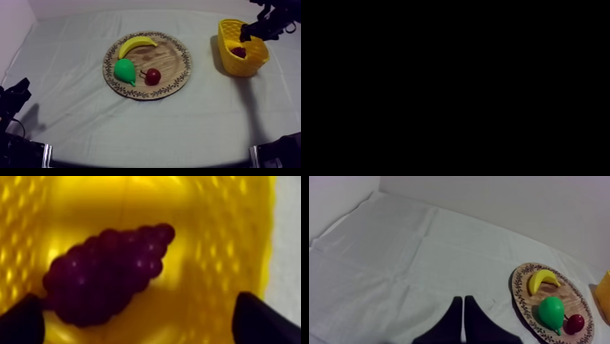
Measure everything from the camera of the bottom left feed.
From the lens, the spot at column 125, row 213 is about 259 millimeters away.
The spot at column 75, row 272 lies at roughly 212 millimeters from the camera.
From the viewpoint of this photo, the spot at column 202, row 296 is 245 millimeters away.
Along the camera's viewing axis, the spot at column 67, row 197 is 251 millimeters out.
The range from the camera to the spot at column 278, row 251 is 282 millimeters.
The spot at column 169, row 219 sits 263 millimeters from the camera.
